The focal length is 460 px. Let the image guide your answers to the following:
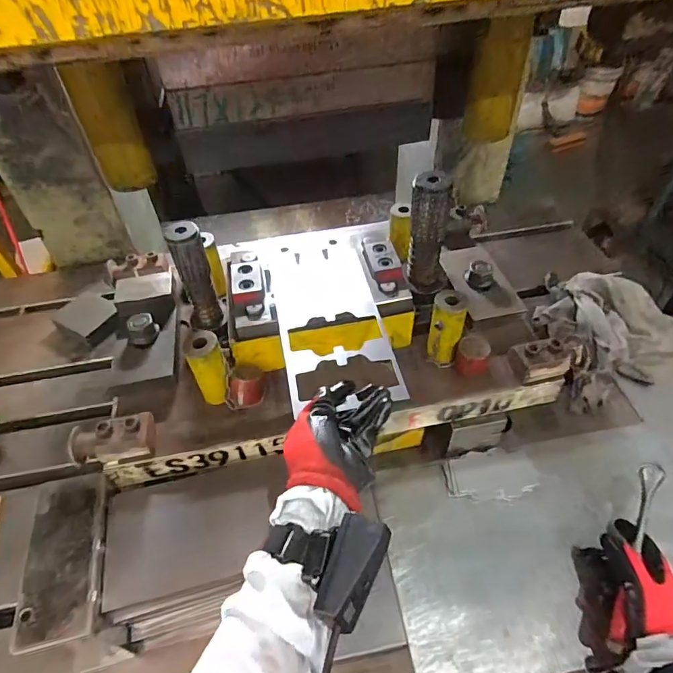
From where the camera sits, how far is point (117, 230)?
0.961 metres

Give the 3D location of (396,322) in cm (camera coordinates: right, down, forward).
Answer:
(7.9, -1.8, 60.7)

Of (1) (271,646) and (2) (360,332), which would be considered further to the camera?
(2) (360,332)

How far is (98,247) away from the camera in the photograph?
3.251ft

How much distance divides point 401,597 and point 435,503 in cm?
12.2

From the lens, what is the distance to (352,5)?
147 mm

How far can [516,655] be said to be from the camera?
50.1 cm

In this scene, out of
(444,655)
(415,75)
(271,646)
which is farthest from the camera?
(444,655)

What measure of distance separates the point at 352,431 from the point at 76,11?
379 mm

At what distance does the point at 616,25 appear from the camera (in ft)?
1.100

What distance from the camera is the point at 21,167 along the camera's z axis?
83.9 centimetres

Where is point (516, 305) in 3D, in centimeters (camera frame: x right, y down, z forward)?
(25.2, -4.3, 64.5)

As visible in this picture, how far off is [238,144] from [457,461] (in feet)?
6.120

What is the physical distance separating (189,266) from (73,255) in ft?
1.952

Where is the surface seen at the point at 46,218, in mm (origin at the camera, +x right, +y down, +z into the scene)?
(-579, -236, 922)

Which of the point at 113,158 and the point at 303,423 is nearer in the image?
the point at 113,158

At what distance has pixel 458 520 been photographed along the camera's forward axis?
1.958 feet

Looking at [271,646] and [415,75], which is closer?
[271,646]

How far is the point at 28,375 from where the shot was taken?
0.794 m

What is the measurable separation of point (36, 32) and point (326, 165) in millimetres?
2180

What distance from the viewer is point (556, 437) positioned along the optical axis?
0.695 meters

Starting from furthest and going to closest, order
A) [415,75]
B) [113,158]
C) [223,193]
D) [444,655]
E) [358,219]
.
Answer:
[223,193], [358,219], [444,655], [415,75], [113,158]

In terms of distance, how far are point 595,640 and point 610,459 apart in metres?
0.239
